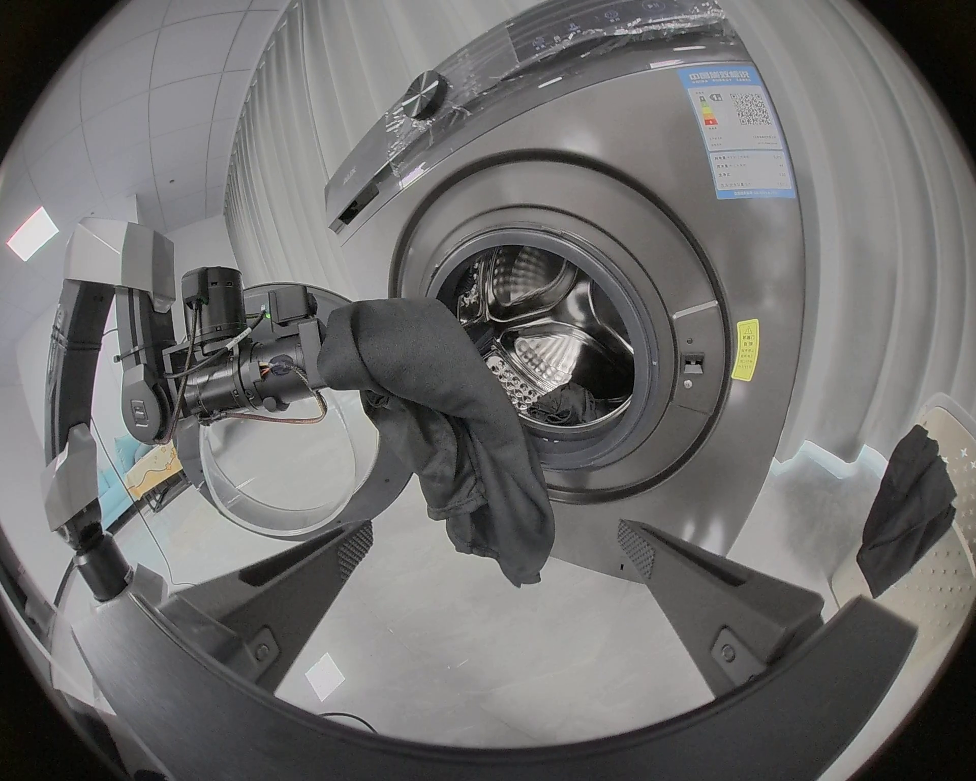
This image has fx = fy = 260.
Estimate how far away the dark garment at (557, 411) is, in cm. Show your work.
True size ~ 10.7 cm
Edge pixels: (537, 420), (593, 396)
Size in pixels = sqrt((593 - 537)**2 + (420 - 396)**2) = 61 px
Distance = focal length * true size / size in pixels = 260 * 10.7 / 61 = 45.6 cm
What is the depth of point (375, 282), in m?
0.40
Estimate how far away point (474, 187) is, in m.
0.24
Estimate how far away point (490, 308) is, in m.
0.66
